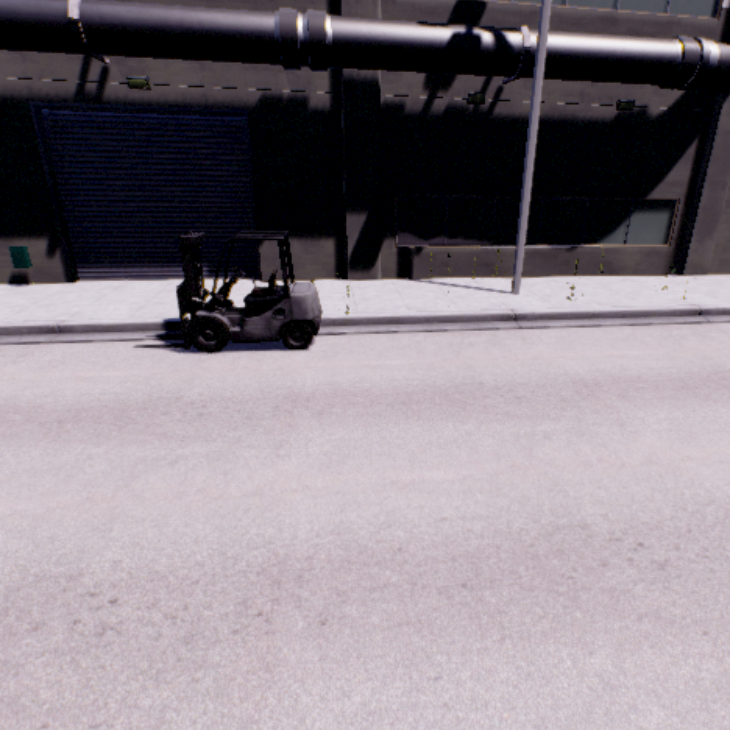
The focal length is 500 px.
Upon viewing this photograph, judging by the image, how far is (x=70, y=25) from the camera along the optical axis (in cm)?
1109

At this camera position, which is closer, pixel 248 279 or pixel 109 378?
pixel 109 378

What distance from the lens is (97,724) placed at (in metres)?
3.56

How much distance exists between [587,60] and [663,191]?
5.17m

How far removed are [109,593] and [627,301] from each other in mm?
12824

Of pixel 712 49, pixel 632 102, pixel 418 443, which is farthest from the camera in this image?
pixel 632 102

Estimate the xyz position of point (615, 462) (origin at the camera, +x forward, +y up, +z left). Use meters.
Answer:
(6.26, -1.28, -3.29)

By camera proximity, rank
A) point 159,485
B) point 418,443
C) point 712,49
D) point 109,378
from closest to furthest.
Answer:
point 159,485, point 418,443, point 109,378, point 712,49

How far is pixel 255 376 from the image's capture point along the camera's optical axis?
903cm

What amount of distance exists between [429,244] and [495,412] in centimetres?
860

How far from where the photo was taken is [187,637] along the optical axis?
416 centimetres

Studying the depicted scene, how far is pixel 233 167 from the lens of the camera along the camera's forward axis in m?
14.0

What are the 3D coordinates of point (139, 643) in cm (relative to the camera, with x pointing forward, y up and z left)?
(413, -221, 176)

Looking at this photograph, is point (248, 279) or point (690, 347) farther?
point (248, 279)

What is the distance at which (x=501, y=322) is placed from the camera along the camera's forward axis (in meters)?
11.7

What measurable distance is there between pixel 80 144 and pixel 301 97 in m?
5.81

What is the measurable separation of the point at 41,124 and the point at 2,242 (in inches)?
128

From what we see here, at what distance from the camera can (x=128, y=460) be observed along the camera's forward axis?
21.6ft

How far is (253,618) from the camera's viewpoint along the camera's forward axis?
4289 mm

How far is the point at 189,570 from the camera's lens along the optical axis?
4829 millimetres

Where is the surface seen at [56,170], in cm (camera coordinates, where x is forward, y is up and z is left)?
(1373, 504, 791)

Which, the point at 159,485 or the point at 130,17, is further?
the point at 130,17

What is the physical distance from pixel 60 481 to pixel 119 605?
94.2 inches
